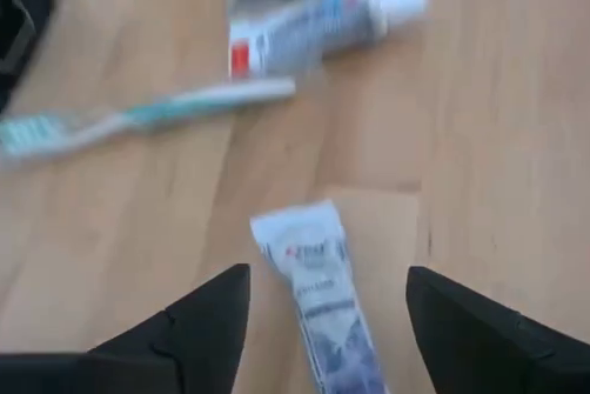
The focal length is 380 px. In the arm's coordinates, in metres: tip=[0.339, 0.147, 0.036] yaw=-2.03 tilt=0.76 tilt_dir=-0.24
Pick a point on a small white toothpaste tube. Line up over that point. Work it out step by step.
Small white toothpaste tube: pixel (321, 308)
Going straight down, the gripper lands at: (346, 296)
Offset right in the picture ≈ -0.008 m
Offset up in the picture ≈ -0.004 m
Picture right, in the arm's axes = (cos(yaw), sin(yaw)) = (cos(-2.03), sin(-2.03)) = (-0.443, -0.896)
Picture up, in the arm's axes = (-sin(yaw), cos(yaw)) = (0.896, -0.443)
Move = offset right × picture right + offset up × picture up = -0.008 × (-0.443, -0.896) + (-0.004) × (0.896, -0.443) = (0.000, 0.009) m
New position = tip + move = (0.339, 0.147) + (0.000, 0.009) = (0.339, 0.156) m
Distance to move = √(0.000² + 0.009²) = 0.009 m
Lined up before moving (within 0.02 m)? 0.009 < 0.02, so yes
